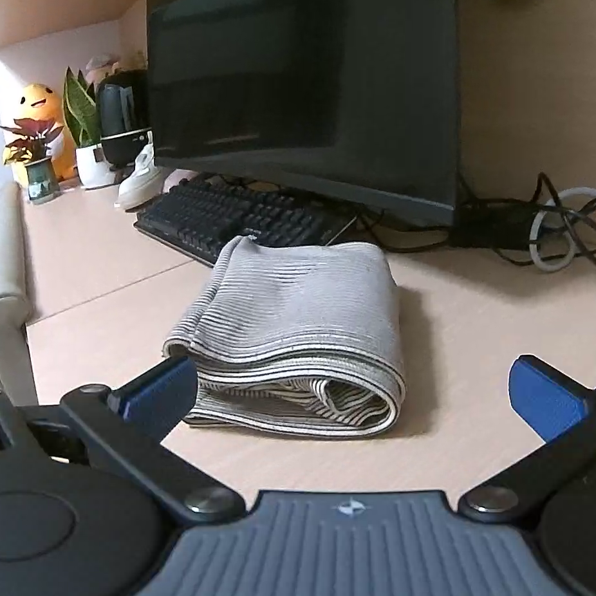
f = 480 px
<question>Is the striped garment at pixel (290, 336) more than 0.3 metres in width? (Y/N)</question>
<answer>N</answer>
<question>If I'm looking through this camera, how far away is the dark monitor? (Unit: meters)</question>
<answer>0.463 metres</answer>
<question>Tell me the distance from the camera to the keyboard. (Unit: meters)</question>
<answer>0.667 metres</answer>
